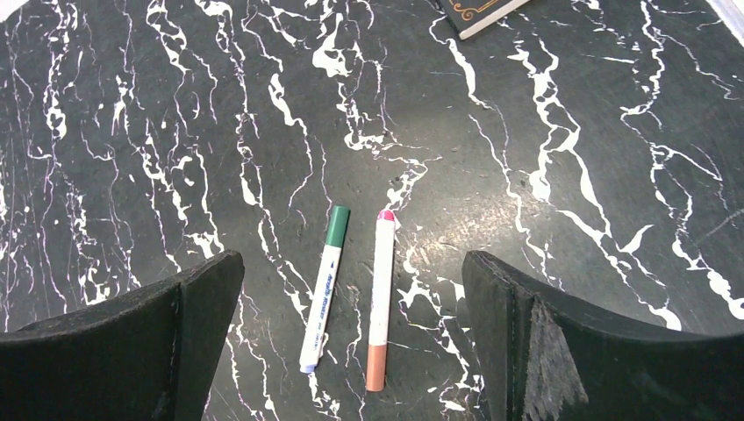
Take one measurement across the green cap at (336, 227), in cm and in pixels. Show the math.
True size ≈ 3.0 cm
Edge pixels: (333, 245), (341, 206)
Apparent size = sqrt((341 - 333)^2 + (245 - 206)^2) = 40 px
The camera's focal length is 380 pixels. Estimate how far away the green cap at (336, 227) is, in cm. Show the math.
Distance from the camera = focal length * true size / apparent size = 380 * 3.0 / 40 = 28.5 cm
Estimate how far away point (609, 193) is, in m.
0.238
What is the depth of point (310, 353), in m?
0.271
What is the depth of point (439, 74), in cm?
28.3
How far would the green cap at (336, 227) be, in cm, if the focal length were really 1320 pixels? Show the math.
Distance from the camera = focal length * true size / apparent size = 1320 * 3.0 / 40 = 99.0 cm
